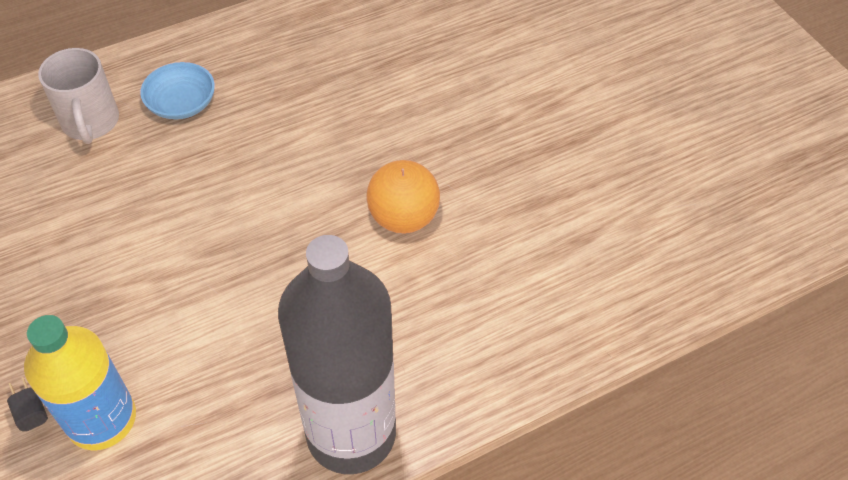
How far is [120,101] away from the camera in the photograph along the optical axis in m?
1.181

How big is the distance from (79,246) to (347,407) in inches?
17.09

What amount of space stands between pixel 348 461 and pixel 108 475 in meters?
0.231

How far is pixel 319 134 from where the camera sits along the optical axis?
115.3 centimetres

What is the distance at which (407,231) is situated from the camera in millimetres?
1043

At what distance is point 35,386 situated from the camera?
2.710 ft

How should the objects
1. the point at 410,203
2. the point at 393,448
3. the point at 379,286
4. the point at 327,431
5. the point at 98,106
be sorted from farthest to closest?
the point at 98,106 → the point at 410,203 → the point at 393,448 → the point at 327,431 → the point at 379,286

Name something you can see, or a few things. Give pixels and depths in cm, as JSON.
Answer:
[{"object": "mug", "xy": [83, 103], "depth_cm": 109.9}, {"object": "bowl", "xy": [177, 90], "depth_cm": 118.7}]

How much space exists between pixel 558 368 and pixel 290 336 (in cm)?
35.0

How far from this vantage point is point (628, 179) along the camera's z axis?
1.118 meters

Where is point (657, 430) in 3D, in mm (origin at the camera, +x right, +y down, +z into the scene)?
(417, 341, 1719)

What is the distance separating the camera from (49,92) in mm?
1087

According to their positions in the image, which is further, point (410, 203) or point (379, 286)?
point (410, 203)

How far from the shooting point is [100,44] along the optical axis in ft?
7.431

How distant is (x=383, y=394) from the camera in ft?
2.662

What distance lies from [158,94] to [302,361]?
0.569m

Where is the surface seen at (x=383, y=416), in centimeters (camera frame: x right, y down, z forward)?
(-3.6, 15.5, 84.4)

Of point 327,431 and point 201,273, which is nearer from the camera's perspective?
point 327,431
